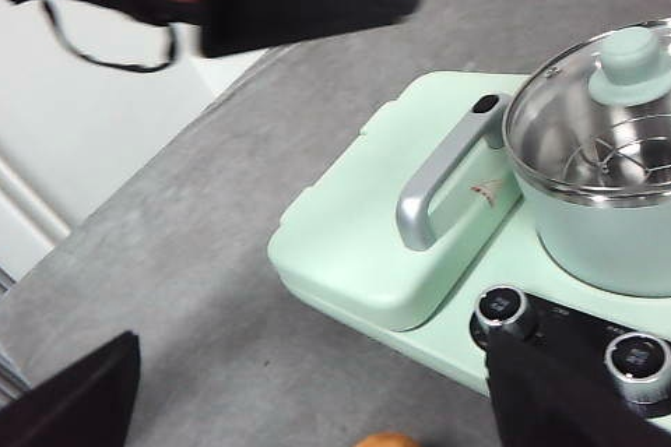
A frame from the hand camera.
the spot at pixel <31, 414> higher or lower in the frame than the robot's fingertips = lower
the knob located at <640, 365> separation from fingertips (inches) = 11
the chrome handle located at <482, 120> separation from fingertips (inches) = 14
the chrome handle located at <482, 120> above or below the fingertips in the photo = above
